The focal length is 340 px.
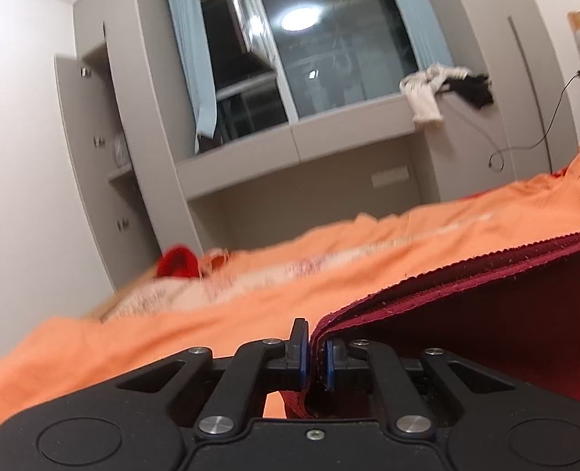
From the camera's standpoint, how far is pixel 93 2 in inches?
64.39

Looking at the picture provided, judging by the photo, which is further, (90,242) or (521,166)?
(90,242)

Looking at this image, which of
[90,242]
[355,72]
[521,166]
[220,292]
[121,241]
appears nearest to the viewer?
[220,292]

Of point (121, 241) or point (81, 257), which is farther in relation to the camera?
point (121, 241)

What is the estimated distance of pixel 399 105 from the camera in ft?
5.164

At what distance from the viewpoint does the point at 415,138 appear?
181.7 cm

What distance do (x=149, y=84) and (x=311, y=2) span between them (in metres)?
1.409

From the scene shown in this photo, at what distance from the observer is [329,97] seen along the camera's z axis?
2.351 meters

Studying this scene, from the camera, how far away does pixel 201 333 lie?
49.4 centimetres

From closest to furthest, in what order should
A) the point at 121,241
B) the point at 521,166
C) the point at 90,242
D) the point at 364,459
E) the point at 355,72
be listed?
the point at 364,459 < the point at 521,166 < the point at 90,242 < the point at 121,241 < the point at 355,72

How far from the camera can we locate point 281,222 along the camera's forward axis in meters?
2.383

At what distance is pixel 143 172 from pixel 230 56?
44.72 inches

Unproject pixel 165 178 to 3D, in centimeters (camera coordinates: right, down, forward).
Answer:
(-72.9, -33.1, 185.4)

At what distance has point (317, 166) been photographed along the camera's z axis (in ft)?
7.361

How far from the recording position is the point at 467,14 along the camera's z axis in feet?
4.477

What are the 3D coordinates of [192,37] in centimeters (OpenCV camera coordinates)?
(-70.8, -139.0, 200.0)

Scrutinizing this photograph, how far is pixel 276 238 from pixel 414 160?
110.4 cm

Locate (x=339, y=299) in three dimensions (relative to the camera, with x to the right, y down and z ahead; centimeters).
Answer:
(7.2, 9.4, 48.5)

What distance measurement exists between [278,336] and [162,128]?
1.706 meters

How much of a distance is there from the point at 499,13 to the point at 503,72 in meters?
0.385

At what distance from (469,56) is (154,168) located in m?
1.971

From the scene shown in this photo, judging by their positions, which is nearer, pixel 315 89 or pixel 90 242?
pixel 90 242

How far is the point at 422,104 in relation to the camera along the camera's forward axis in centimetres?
148.7
